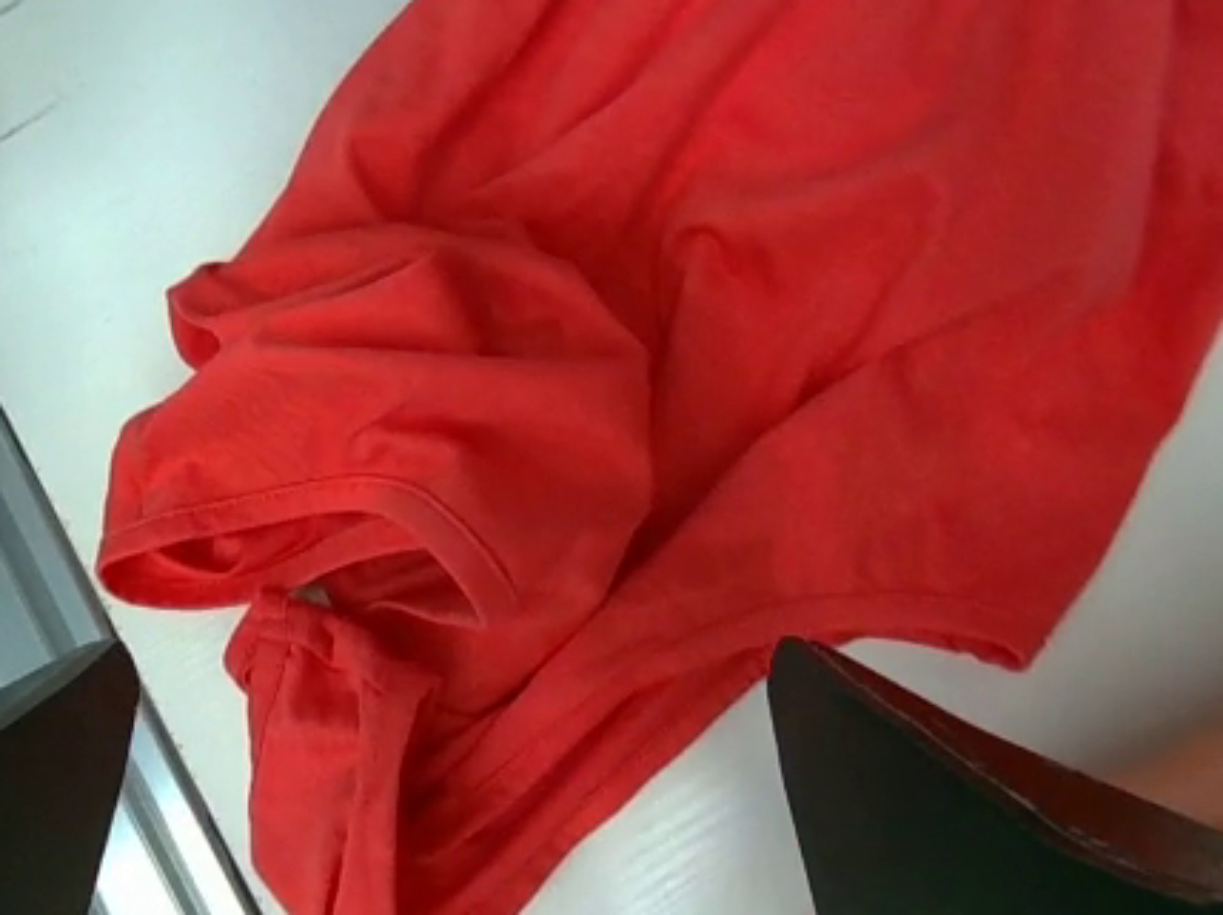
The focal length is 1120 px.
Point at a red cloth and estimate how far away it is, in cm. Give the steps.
Pixel: (742, 277)
Endpoints: (386, 34), (1077, 590)
Apparent span = sqrt((1077 - 386)^2 + (590 - 34)^2) = 887 px
Actual span ≈ 24.9 cm
Distance from the camera = focal length * actual span / apparent span = 1120 * 24.9 / 887 = 31.4 cm
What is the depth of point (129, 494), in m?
0.328
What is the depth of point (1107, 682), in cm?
30.8
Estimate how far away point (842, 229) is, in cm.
28.6
